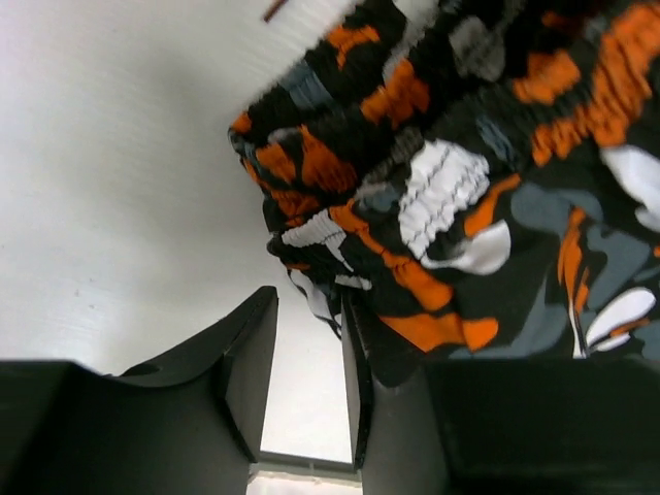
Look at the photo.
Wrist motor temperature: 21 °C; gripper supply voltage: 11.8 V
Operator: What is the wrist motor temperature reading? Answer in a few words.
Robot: 21 °C
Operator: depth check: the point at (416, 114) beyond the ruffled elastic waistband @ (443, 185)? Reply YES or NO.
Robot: YES
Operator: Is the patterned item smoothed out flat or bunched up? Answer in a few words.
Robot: Bunched up and gathered
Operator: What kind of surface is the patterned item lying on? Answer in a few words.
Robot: A plain white surface
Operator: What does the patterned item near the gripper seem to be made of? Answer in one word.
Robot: Fabric
